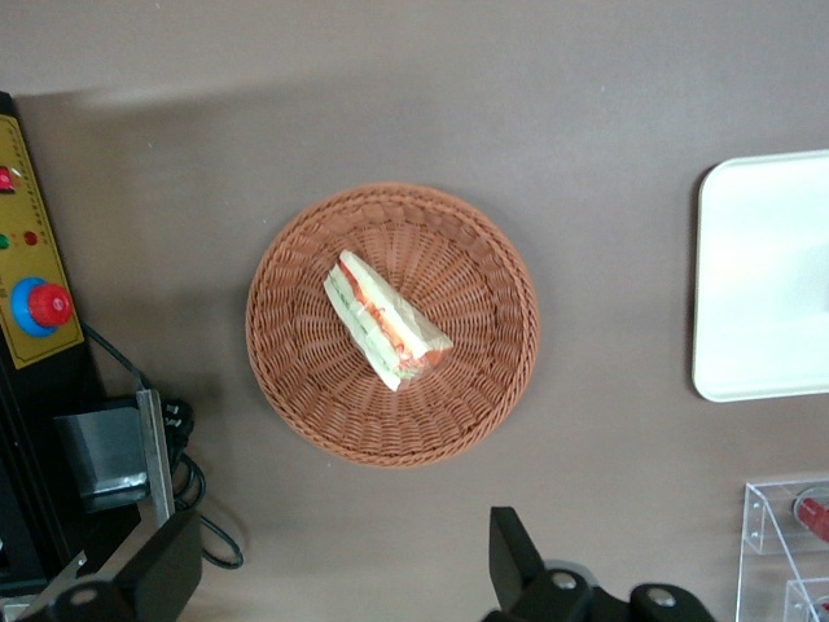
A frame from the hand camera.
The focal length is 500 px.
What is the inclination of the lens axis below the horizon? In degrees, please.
77
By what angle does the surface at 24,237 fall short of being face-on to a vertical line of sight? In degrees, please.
86
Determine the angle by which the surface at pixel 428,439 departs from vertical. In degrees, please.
36
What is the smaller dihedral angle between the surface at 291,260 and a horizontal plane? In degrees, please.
61
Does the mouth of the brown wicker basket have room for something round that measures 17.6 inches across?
Nope
